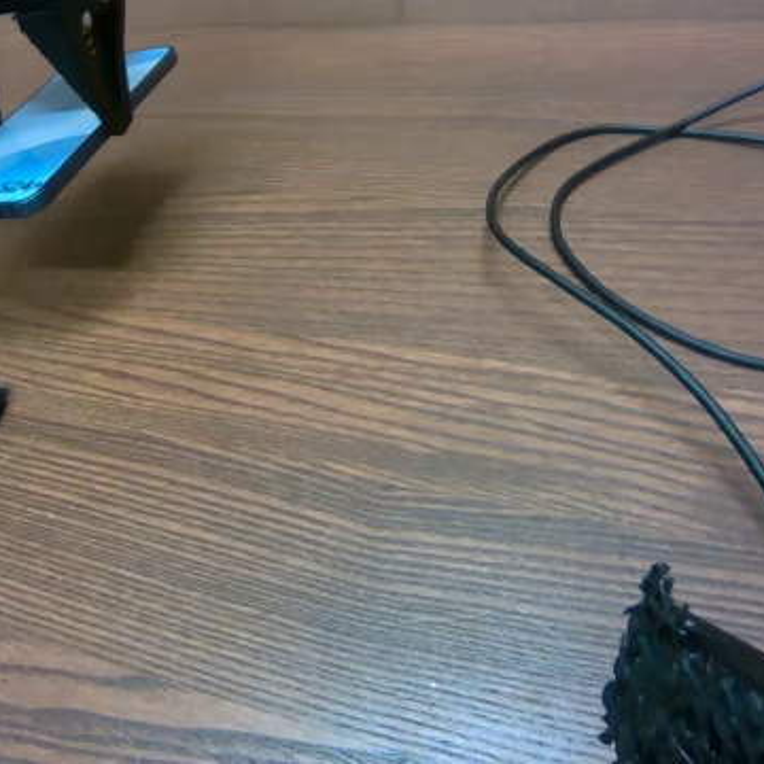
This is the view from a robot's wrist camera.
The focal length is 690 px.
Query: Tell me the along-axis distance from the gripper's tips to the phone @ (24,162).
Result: ~25.6 centimeters.
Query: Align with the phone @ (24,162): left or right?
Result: Left.
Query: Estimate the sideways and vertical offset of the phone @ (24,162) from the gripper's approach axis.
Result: Left by 12.6 centimeters and up by 3.1 centimeters.
